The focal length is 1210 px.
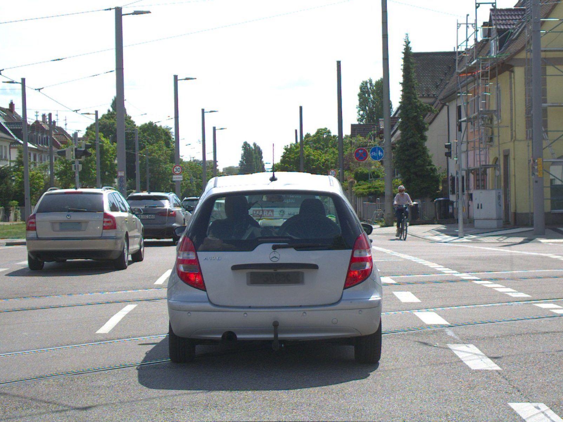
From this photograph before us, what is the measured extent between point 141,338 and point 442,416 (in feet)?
15.5

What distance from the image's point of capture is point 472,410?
818 cm

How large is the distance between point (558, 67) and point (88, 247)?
2825 cm

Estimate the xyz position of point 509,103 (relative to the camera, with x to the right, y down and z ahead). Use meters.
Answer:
(9.23, -4.32, 48.78)

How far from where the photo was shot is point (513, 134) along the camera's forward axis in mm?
47661

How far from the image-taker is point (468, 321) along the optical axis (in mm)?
13143

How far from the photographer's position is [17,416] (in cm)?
780

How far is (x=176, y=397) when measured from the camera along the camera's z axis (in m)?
8.55

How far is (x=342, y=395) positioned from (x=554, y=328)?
15.1ft

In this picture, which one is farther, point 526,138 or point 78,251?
point 526,138

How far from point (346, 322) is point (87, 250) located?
11.8 m

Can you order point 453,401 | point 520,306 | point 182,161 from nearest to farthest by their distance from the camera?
point 453,401, point 520,306, point 182,161

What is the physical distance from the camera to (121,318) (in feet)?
44.4

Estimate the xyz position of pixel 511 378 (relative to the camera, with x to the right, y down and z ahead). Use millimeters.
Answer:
(1778, 1286, 9334)

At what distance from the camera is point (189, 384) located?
9.06m

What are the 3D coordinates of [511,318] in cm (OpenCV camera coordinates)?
(260, 121, 1363)

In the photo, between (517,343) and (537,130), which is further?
(537,130)

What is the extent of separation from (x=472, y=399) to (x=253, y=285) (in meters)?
1.83

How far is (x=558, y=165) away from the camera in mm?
44389

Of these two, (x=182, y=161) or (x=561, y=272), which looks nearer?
(x=561, y=272)

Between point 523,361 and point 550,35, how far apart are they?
35560 mm

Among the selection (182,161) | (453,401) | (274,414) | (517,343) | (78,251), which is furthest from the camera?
(182,161)

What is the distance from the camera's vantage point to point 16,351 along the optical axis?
10915 millimetres
